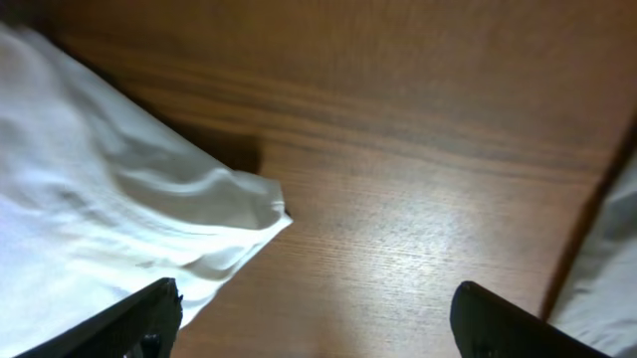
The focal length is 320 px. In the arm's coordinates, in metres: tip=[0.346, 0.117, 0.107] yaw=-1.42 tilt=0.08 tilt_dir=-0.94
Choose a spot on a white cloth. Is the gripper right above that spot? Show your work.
White cloth: at (129, 212)
Going straight down, the gripper lands at: (303, 164)
Error right in the image ≈ -0.105 m
Error up in the image ≈ -0.026 m
Image right, in the arm's axes = (cos(yaw), sin(yaw)) = (cos(-1.42), sin(-1.42)) = (0.150, -0.989)
Image up, in the arm's axes = (-sin(yaw), cos(yaw)) = (0.989, 0.150)
Move = error right × image right + error up × image up = -0.105 × (0.150, -0.989) + (-0.026) × (0.989, 0.150) = (-0.041, 0.100) m
New position = tip + move = (0.346, 0.117) + (-0.041, 0.100) = (0.305, 0.217) m
Distance to move = √((-0.041)² + 0.100²) = 0.108 m
Lined up (within 0.02 m)? 0.108 ≥ 0.02, so no
